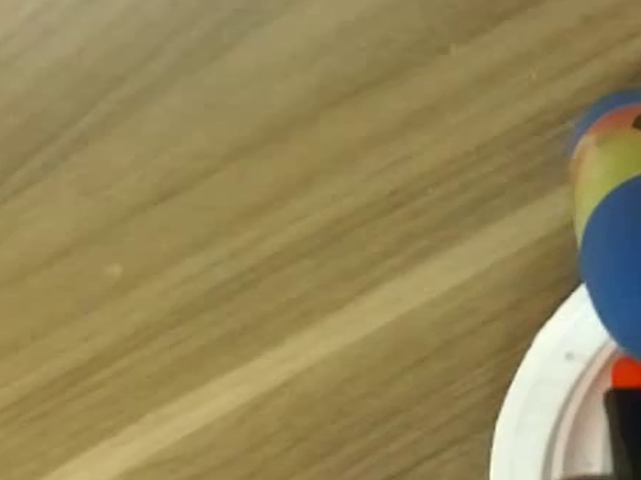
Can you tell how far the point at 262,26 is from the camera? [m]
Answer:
Roughly 0.270 metres.
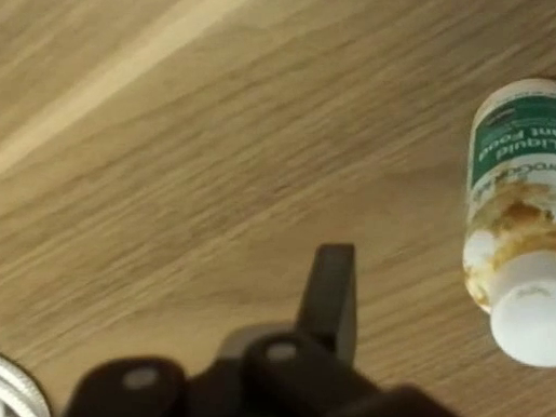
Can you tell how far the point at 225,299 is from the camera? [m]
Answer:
Roughly 0.325 metres.
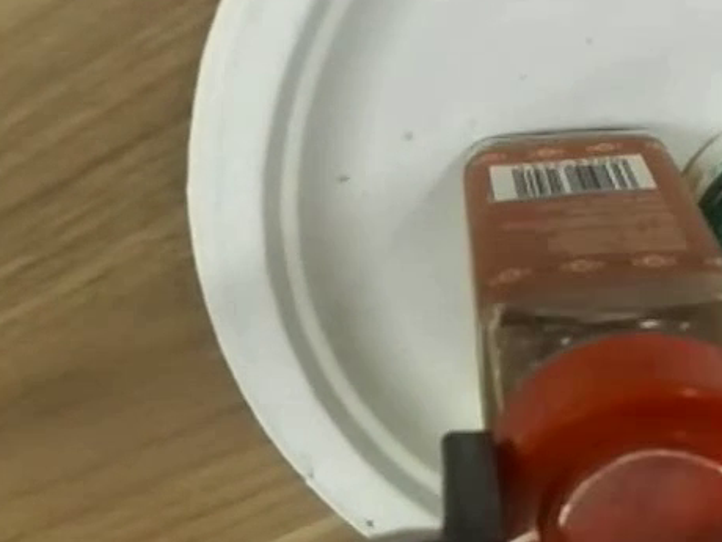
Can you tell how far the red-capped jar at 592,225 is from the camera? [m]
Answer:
Roughly 0.193 metres.
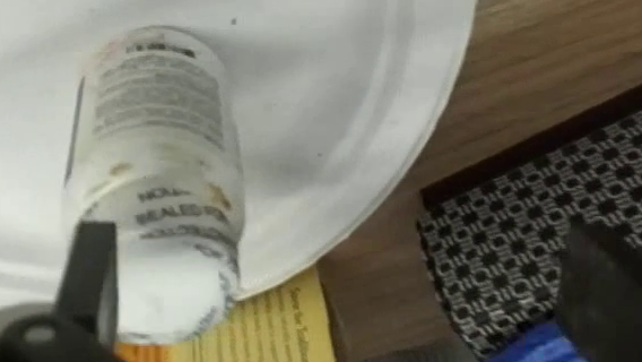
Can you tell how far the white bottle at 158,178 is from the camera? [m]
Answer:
Roughly 0.185 metres.
